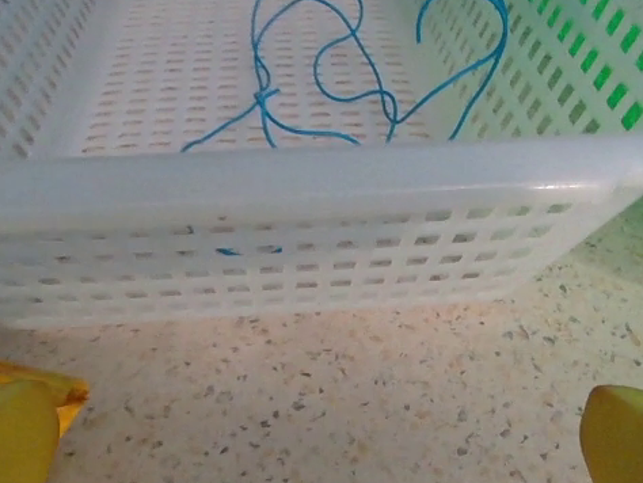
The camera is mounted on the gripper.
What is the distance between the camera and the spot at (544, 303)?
The distance from the camera to the spot at (544, 303) is 20.3 centimetres.
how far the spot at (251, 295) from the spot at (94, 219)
distance from the spot at (251, 295) to the spot at (94, 219) is roughly 8.2 centimetres
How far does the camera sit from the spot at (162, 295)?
From where the picture was taken, the spot at (162, 295) is about 16.0 centimetres away.
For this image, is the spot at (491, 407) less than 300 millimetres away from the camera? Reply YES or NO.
YES.
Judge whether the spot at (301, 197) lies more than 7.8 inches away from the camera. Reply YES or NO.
NO.
